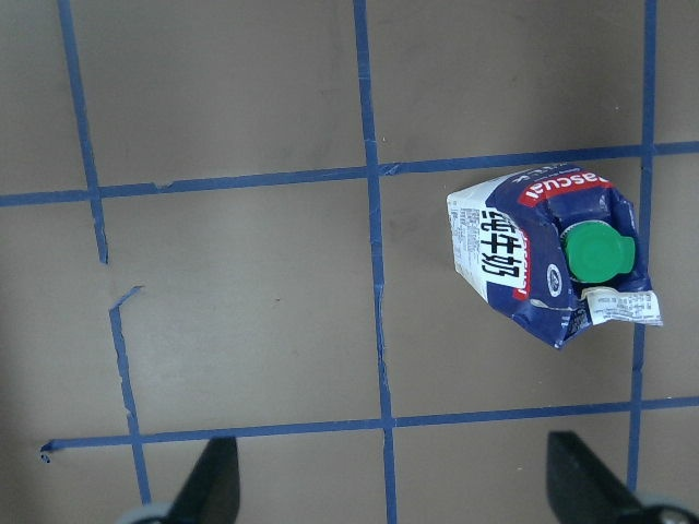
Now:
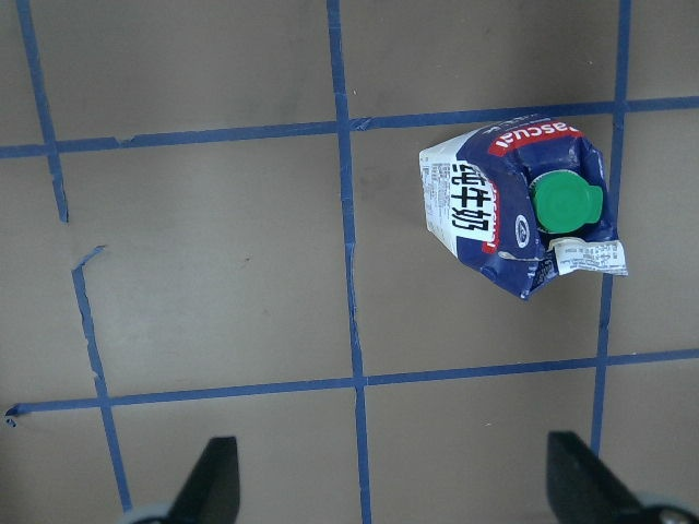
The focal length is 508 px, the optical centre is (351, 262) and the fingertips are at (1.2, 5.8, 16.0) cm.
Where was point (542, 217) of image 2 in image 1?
[574, 267]
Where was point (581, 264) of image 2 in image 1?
[615, 314]
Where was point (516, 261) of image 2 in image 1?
[548, 310]
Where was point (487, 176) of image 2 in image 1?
[517, 224]
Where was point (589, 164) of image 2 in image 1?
[620, 214]
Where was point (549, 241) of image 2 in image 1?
[582, 290]
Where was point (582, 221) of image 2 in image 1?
[615, 271]
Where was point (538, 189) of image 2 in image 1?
[570, 239]
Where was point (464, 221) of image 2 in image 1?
[495, 266]
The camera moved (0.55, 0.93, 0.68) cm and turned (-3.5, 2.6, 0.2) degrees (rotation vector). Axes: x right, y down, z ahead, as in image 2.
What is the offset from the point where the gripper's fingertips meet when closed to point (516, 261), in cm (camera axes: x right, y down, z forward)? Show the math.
In image 1: (548, 310)
Lens distortion: small
Without the rotation = (548, 310) rotated by (3.5, -2.6, -0.2) degrees = (521, 278)
Disparity in y = 278 - 261 = 17 px
Pixels from centre = 278 - 262 = 16 px
Depth = (focal length * move down - pixels from centre * move ahead) / disparity = (508 * 0.93 - 16 * 0.68) / 17 = (472.44 - 10.88) / 17 = 461.56 / 17 = 27.2 cm
Right of the camera = (x - centre x) * depth / focal length = (516 - 351) * 27.2 / 508 = 8.8 cm
Down from the camera = (y - centre y) * depth / focal length = (261 - 262) * 27.2 / 508 = -0.1 cm
From the fingertips = (right, down, depth) - fingertips = (8.8, -0.1, 27.2) - (1.2, 5.8, 16.0) = (7.6, -5.9, 11.2) cm
Would the fingertips close on that exact spot? no
